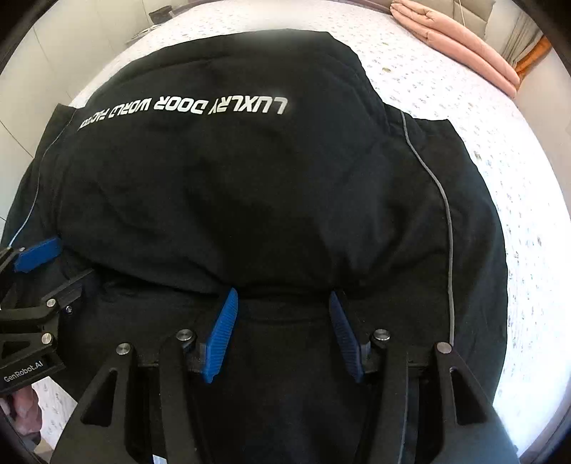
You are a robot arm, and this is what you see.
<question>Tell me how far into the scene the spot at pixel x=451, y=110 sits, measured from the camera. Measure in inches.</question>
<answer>Somewhere near 9.5 in.</answer>
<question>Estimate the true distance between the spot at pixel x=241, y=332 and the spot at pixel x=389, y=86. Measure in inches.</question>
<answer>Estimated: 14.0 in.</answer>
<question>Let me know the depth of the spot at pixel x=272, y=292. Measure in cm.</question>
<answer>It's roughly 12.0 cm from the lens.</answer>
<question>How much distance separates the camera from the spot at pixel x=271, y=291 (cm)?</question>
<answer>Somewhere near 12.0 cm.</answer>
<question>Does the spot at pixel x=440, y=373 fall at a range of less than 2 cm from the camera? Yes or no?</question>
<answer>no</answer>
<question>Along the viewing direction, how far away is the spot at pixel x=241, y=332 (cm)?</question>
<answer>Looks like 11.1 cm.</answer>
